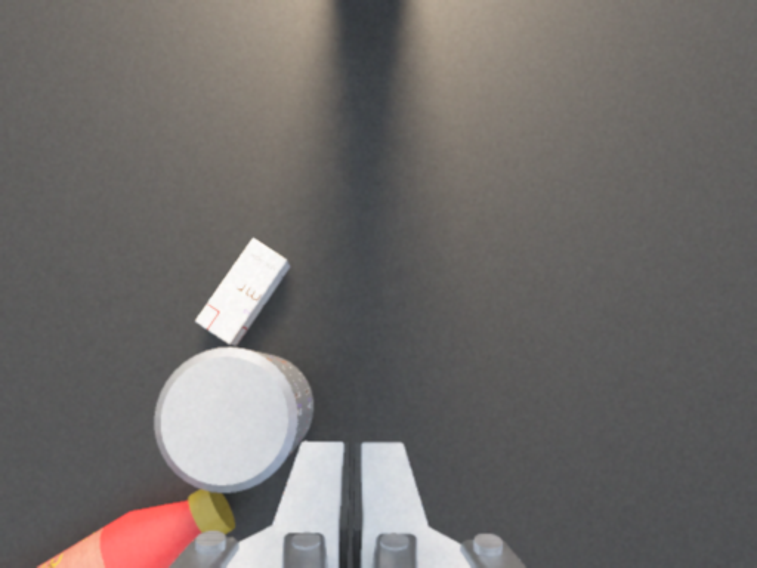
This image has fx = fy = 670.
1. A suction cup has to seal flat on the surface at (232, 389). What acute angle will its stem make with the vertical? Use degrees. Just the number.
0
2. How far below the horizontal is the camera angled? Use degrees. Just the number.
82
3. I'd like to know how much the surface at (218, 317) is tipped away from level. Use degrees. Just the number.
0
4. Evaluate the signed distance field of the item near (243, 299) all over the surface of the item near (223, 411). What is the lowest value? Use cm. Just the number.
1.0
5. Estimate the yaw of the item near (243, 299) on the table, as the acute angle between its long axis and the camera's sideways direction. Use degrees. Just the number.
57
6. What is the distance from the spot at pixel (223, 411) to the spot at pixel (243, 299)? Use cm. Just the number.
11.6
